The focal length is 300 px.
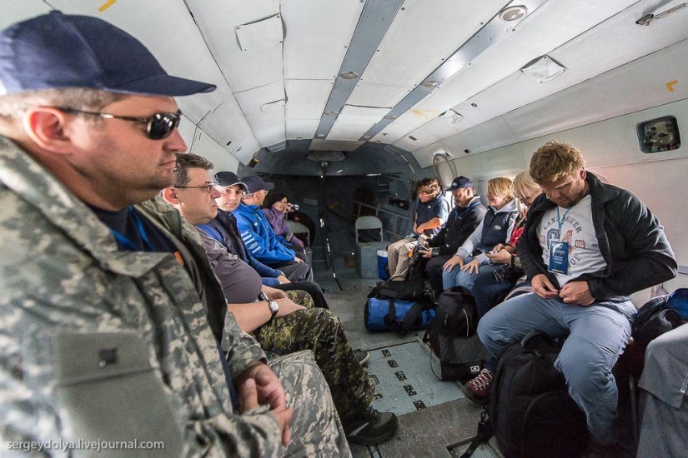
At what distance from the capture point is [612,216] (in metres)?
1.87

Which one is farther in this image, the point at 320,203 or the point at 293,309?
the point at 320,203

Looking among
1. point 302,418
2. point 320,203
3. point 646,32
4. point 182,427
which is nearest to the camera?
point 182,427

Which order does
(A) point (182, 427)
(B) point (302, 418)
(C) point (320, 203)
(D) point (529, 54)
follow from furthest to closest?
(C) point (320, 203), (D) point (529, 54), (B) point (302, 418), (A) point (182, 427)

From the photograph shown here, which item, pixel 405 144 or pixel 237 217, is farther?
pixel 405 144

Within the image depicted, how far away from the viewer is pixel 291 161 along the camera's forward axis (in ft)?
23.9

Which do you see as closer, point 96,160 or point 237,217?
point 96,160

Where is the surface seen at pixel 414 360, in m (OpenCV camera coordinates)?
(0.64, 1.22, 2.78)

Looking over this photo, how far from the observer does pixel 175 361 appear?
2.45ft

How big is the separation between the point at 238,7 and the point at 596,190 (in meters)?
2.39

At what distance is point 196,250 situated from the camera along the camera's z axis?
3.54ft

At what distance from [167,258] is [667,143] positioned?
134 inches

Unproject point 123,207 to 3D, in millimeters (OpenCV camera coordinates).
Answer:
(-650, -63, 893)

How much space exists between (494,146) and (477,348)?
3.01m

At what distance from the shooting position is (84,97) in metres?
0.73

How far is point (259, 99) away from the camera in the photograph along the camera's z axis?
3.12 metres

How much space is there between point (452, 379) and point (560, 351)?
99cm

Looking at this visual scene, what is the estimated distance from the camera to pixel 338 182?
8062 mm

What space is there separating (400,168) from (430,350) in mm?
4923

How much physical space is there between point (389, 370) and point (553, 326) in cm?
132

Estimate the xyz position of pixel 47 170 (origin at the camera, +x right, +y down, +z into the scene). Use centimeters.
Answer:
(-66, -13, 67)

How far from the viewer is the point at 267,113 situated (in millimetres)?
3691

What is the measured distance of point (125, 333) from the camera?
0.64 metres
